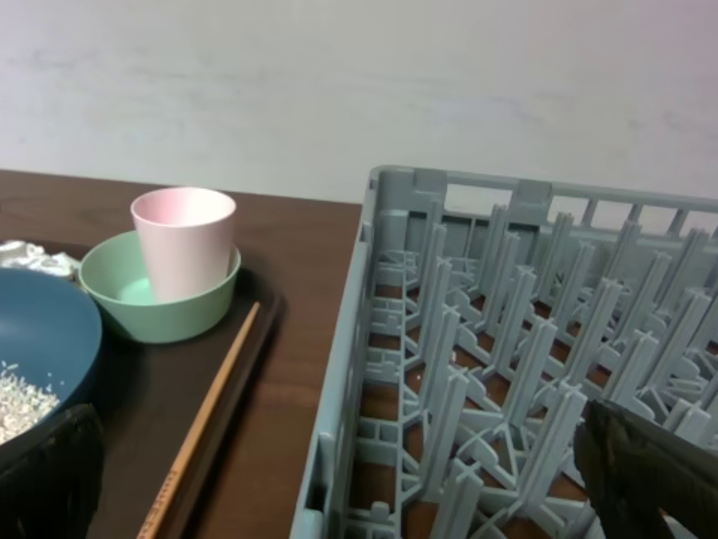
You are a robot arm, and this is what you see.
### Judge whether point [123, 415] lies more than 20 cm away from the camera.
yes

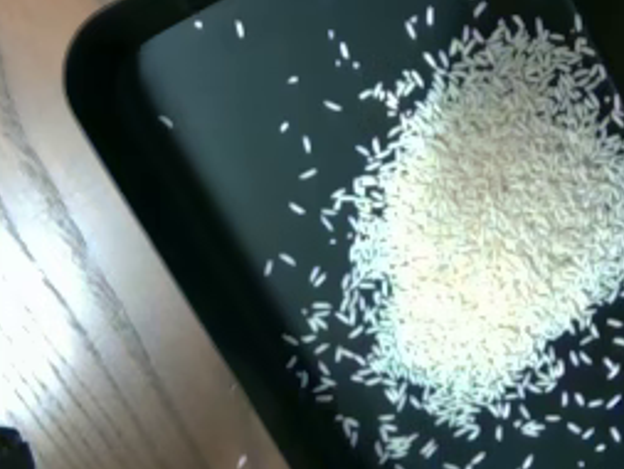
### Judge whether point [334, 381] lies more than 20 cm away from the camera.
yes

